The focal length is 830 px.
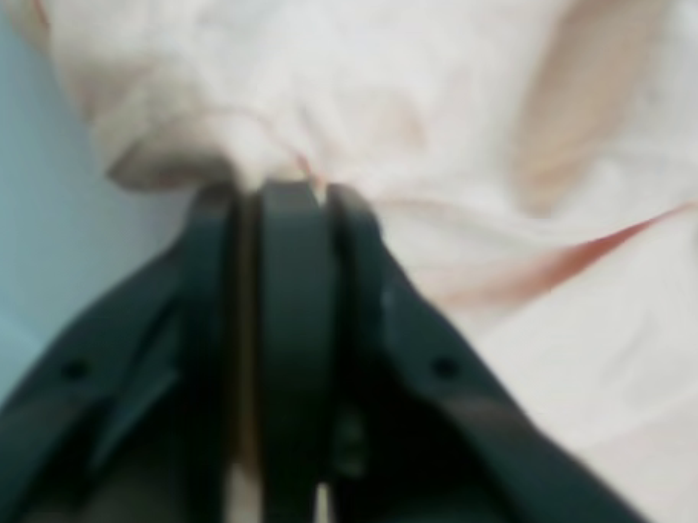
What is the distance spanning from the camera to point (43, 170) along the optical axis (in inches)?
8.30

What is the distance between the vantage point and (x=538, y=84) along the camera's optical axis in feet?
0.586

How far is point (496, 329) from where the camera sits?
0.176m

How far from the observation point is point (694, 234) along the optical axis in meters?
0.184

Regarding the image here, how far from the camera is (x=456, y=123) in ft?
0.563

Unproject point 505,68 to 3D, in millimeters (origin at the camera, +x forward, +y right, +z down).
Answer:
(177, 32, -40)

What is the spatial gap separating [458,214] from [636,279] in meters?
0.044

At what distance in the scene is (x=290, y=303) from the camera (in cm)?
9.7

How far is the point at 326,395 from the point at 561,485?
0.032 metres

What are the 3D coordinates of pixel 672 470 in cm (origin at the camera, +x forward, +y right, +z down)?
(18.5, 6.9, 4.5)

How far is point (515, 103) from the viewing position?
177 mm

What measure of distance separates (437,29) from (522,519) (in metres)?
0.124

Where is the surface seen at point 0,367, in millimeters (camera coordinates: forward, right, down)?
(213, -93, 28)

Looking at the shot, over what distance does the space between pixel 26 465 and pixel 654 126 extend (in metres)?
0.139

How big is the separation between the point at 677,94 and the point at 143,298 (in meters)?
0.120

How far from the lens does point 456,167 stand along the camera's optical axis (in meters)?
0.170

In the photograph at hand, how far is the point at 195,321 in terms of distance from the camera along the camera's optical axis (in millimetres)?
94
